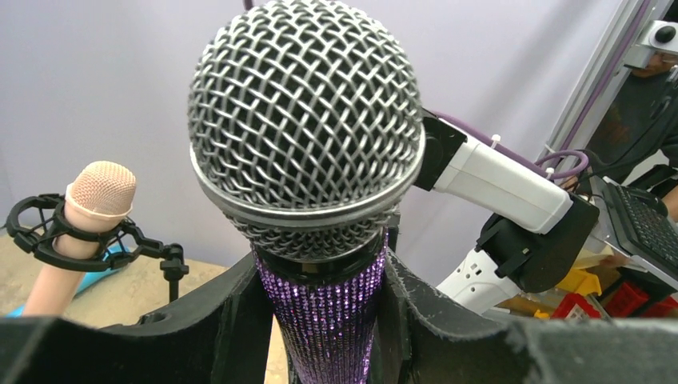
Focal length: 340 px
Q1. If I'm looking through this camera, how far away is the surface at (330, 30) in mm? Leave out the unit.
A1. 64

Q2. Could you estimate how much farther the surface at (142, 70) is from the camera than the surface at (455, 277) in mm? Leave out the unit.
A2. 143

Q3. The surface at (329, 46) and the surface at (324, 196): distance in mm? Leave out the unit.
A3. 28

Q4. Tell me the distance from the camera to the surface at (447, 90). Use mm. Leave out the unit.
A4. 593

Q5. Measure the surface at (447, 90) to the surface at (455, 277), straight line. Use mm. Leave out the unit.
A5. 323

Q6. please estimate depth for the surface at (600, 62)
Use mm. Leave out the unit.
A6. 545

Q7. Depth of the surface at (329, 46) from the viewer in mm? Leave out the unit.
A7. 62

